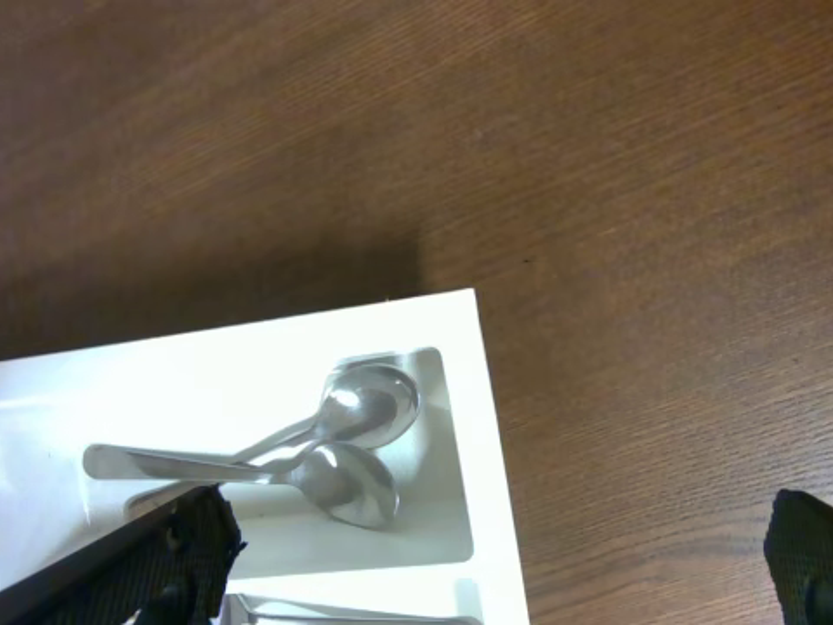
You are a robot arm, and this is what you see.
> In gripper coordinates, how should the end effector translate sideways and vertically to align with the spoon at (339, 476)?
left 7.9 centimeters, down 12.1 centimeters
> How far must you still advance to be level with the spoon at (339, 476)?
14.9 centimeters
